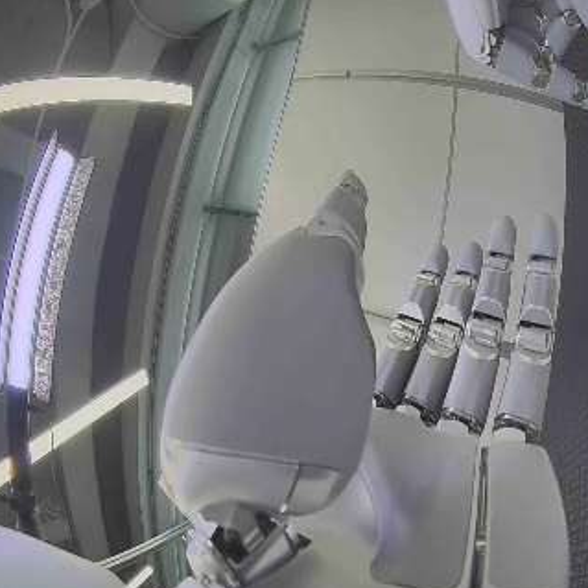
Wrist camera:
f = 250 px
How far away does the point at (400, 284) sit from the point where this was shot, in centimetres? 89.1 centimetres
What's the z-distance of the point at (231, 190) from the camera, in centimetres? 191.8 centimetres
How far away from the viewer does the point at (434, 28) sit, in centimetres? 74.5 centimetres
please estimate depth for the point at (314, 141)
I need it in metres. 1.107 metres
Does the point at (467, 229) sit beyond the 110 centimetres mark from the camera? No
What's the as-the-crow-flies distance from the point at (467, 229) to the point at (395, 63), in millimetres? 694 millimetres
